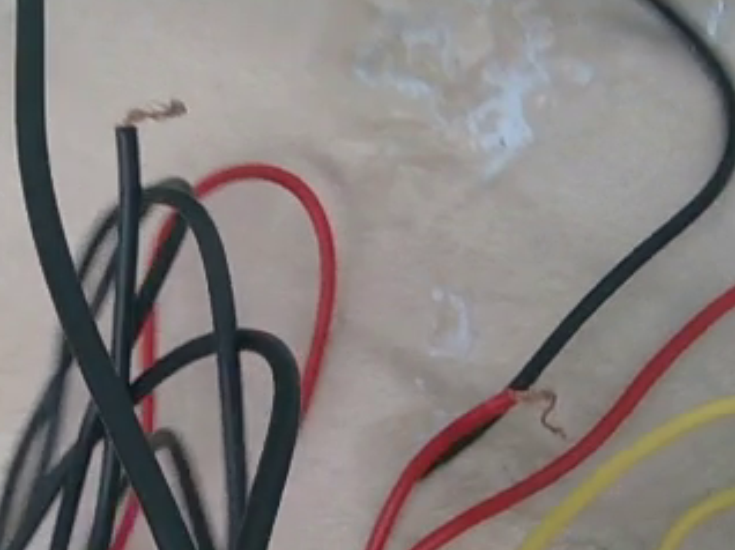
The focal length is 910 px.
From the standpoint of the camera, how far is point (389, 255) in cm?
19.5

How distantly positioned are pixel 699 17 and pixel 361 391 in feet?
0.330

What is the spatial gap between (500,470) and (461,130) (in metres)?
0.071

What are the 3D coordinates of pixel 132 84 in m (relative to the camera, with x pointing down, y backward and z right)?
(-0.044, -0.210, -0.054)

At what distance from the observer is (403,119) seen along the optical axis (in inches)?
7.93

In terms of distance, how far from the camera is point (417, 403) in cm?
18.8

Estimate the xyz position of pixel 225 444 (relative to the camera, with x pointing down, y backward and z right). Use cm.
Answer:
(3.5, -18.5, -2.9)

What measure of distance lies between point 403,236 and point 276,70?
48mm

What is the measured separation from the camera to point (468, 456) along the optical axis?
0.185 metres

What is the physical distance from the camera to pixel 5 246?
0.670ft

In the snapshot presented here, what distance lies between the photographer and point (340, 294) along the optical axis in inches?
7.65

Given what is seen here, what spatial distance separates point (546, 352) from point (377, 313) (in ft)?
0.113

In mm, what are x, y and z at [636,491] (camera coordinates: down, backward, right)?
(42, -181, 51)

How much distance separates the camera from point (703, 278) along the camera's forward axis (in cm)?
18.8

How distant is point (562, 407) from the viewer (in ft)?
0.608

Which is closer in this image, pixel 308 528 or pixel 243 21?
pixel 308 528

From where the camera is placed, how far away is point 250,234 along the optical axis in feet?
0.653

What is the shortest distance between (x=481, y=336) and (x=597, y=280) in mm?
25

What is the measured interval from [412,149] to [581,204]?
0.036 metres

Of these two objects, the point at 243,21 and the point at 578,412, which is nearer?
the point at 578,412
